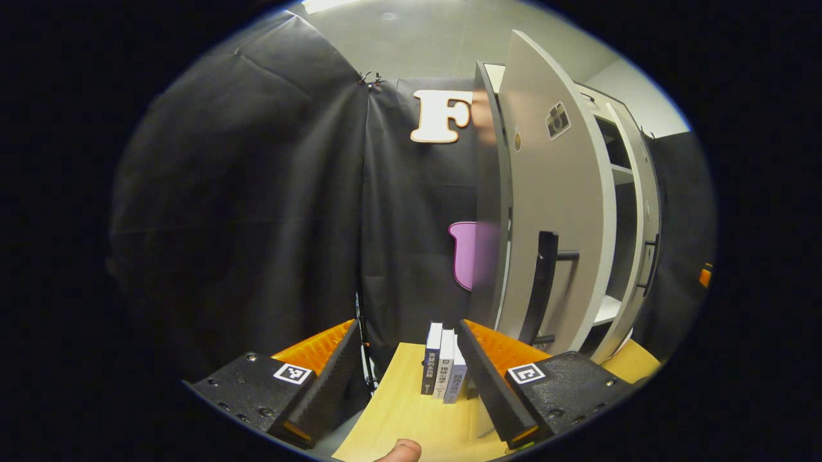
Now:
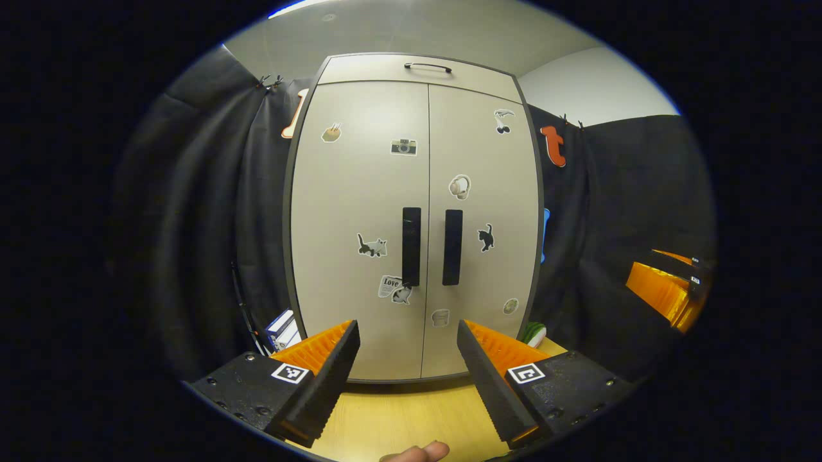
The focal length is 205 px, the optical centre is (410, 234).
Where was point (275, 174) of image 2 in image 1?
[408, 179]
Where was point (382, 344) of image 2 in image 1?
hidden
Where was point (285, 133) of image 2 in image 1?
[415, 136]
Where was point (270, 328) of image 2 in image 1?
[429, 346]
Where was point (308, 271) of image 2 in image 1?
hidden
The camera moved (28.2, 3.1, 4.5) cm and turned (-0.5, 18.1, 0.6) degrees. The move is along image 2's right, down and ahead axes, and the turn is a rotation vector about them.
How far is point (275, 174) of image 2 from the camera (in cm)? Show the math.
Same point in image 1: (408, 179)
Lens distortion: too large to triangulate
Depth by eye ≈ 62.6 cm
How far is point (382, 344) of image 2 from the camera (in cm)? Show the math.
Same point in image 1: hidden, so can't triangulate
Depth by eye ≈ 36.9 cm
